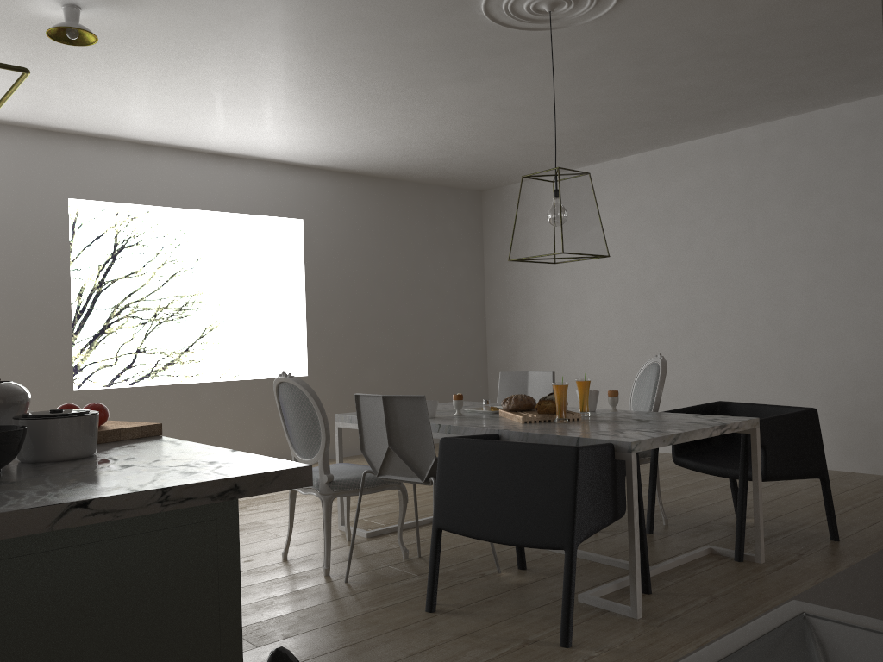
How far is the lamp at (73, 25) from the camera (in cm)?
319.0
